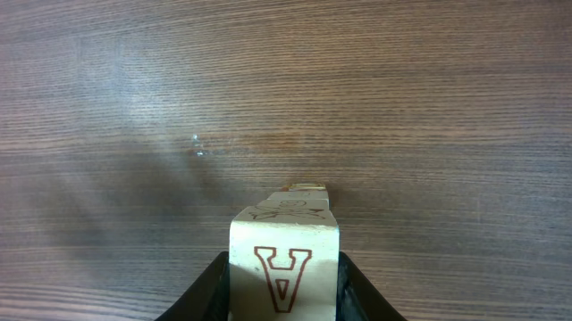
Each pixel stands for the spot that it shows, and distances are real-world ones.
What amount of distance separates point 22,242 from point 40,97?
0.13 m

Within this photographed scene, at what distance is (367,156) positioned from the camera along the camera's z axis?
22.3cm

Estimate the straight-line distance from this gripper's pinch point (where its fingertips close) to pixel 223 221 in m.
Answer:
0.15

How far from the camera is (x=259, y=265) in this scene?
8.2 cm

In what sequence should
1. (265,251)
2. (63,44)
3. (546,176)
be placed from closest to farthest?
(265,251)
(546,176)
(63,44)

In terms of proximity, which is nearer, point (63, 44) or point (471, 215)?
point (471, 215)

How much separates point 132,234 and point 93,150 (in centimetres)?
8.2

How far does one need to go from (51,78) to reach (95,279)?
0.18m

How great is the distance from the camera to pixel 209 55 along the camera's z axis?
0.24m

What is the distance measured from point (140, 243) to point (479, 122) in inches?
11.31

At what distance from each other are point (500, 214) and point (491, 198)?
13mm

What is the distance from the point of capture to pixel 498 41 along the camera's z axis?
0.690ft

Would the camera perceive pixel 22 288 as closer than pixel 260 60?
No

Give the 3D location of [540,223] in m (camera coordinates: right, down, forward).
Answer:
(0.188, 0.047, 0.209)

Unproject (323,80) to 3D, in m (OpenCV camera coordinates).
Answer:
(0.032, -0.062, 0.226)

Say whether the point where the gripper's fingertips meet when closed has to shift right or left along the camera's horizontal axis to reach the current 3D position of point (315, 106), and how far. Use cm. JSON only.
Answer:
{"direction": "right", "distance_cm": 2.5}

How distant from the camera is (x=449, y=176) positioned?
21.6cm

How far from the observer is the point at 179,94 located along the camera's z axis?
0.24m

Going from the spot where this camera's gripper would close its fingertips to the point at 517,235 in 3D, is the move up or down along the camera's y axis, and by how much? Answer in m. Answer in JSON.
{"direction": "down", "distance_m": 0.021}

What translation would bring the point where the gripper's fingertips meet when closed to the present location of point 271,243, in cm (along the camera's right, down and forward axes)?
(-0.3, -1.1, -1.3)

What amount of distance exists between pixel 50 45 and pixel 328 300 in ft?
1.03

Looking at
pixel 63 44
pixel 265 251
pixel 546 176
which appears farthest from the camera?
pixel 63 44

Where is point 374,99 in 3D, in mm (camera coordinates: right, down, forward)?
(70, -46, 222)

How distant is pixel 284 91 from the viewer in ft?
0.75

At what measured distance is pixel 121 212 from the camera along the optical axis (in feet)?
0.81

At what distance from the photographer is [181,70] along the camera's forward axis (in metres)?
0.24

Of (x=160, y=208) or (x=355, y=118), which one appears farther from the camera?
(x=160, y=208)
